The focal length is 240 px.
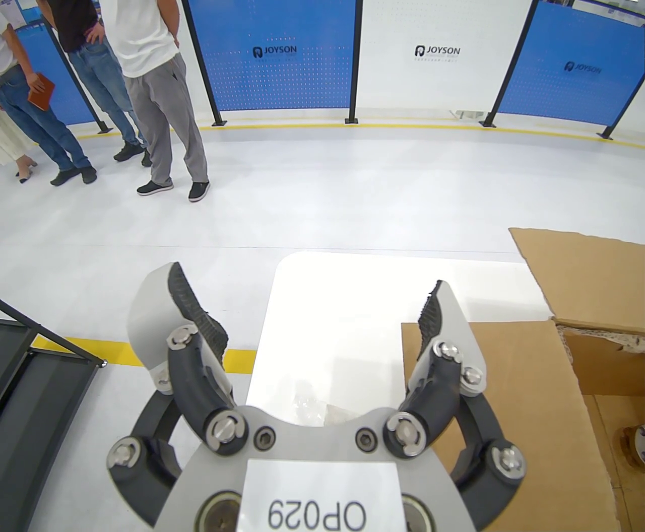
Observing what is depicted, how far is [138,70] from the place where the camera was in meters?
1.145

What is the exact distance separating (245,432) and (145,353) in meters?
0.049

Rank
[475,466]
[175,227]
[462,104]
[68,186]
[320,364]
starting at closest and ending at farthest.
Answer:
[475,466], [320,364], [175,227], [68,186], [462,104]

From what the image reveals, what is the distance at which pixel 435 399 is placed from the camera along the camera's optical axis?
0.070 metres

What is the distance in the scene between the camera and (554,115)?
2.279m

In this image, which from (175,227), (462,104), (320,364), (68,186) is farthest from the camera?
(462,104)

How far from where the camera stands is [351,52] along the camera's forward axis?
2077 millimetres

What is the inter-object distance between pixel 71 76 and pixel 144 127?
2017 mm

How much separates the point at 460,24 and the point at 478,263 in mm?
2669

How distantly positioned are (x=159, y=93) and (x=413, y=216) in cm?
161.9

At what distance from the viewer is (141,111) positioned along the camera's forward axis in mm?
1352

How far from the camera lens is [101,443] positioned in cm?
75.1

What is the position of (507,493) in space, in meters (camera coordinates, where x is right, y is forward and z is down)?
(0.051, 0.056, 0.058)

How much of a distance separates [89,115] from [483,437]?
4.028 meters

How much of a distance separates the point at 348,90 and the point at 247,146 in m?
1.148

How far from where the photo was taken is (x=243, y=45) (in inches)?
81.92

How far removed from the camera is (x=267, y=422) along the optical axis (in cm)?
6.4

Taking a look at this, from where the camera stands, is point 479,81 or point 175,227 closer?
point 175,227

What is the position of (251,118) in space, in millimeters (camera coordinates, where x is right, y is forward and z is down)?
(-657, 2553, -1653)

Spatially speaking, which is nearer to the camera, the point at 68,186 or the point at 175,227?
the point at 175,227

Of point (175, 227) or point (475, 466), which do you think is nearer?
point (475, 466)

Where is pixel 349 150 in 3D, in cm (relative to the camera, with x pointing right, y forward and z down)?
(32.2, 208.4, -105.3)

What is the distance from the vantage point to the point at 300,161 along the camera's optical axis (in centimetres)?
197.8
